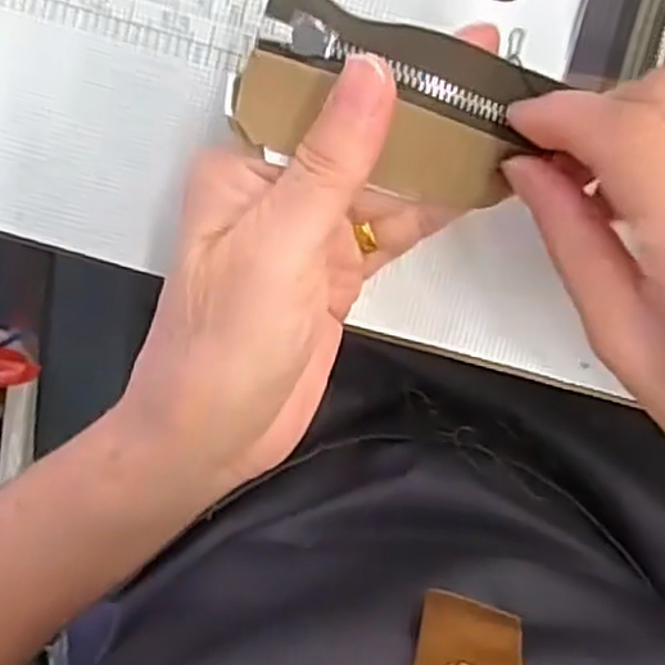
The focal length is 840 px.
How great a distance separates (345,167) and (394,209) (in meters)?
0.04

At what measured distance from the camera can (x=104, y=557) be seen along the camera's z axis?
9.58 inches

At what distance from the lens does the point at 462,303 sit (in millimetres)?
273

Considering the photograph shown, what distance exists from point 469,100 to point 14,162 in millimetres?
144

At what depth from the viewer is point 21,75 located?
0.28 meters

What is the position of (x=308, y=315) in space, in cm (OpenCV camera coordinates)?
(-0.5, -0.3, 21.4)

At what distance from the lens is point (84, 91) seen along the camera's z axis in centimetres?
27.6

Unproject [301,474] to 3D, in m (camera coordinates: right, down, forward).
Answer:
(-0.014, 0.072, 0.415)

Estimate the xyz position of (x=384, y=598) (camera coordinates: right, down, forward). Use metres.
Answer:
(0.017, 0.085, 0.262)

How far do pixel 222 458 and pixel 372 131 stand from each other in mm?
92

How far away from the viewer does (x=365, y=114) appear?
20.8cm

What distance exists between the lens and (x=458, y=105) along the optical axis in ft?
0.74

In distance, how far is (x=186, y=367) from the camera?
21.4 cm

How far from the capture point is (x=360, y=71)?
0.678 ft

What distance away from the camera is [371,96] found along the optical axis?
20.7 centimetres
